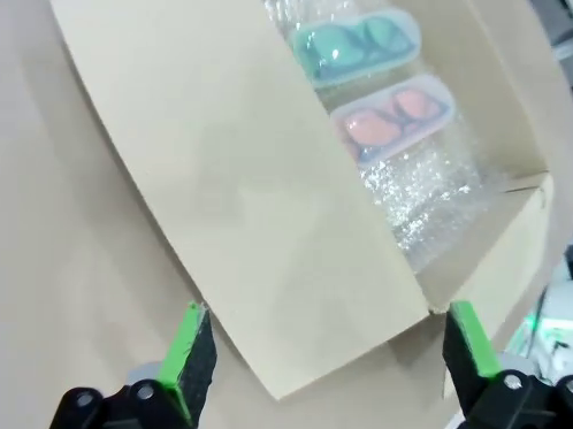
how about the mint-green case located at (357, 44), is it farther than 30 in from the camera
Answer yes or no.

no

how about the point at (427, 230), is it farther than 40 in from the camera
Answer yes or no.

no

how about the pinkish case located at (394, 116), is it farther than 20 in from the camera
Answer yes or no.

no

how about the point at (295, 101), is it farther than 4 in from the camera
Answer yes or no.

yes

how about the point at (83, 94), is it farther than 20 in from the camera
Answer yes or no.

no

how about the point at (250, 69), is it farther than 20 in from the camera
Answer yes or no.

no

